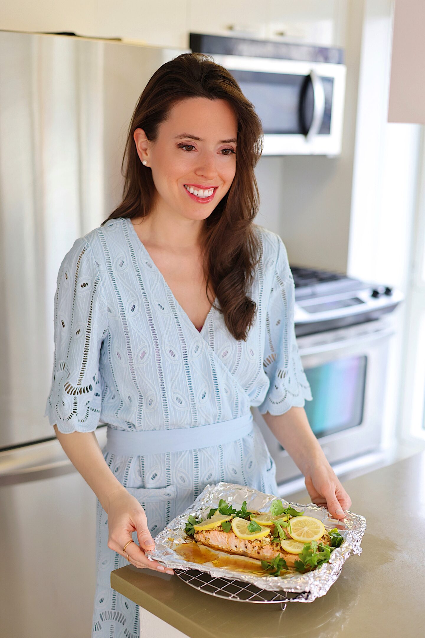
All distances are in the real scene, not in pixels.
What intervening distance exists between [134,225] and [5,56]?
1.91ft

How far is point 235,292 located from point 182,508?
43cm

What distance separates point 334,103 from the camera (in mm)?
2650

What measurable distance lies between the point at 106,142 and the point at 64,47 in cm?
25

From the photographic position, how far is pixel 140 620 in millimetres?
965

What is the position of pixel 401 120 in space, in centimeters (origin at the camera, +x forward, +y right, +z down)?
(103, 30, -31)

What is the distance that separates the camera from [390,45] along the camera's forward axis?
9.18ft

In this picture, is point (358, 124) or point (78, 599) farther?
point (358, 124)

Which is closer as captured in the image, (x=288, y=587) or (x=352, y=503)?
(x=288, y=587)

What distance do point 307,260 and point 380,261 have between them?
34 centimetres

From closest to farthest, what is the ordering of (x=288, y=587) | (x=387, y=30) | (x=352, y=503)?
(x=288, y=587)
(x=352, y=503)
(x=387, y=30)

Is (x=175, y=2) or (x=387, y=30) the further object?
(x=387, y=30)

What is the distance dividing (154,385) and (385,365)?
5.95ft

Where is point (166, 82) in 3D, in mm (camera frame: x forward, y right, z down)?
(1209, -84, -430)

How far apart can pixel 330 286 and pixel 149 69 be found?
1201mm

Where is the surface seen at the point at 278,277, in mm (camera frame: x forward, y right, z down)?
(1390, 138, -88)

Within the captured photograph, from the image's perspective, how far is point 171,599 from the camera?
2.96 feet

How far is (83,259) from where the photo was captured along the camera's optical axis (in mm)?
1202

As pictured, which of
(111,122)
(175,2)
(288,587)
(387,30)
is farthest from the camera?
(387,30)

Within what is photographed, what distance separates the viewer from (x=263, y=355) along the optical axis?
4.53 ft

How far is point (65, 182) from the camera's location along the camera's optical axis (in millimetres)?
1688

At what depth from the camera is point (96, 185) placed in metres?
1.75

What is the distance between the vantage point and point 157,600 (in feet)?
2.95
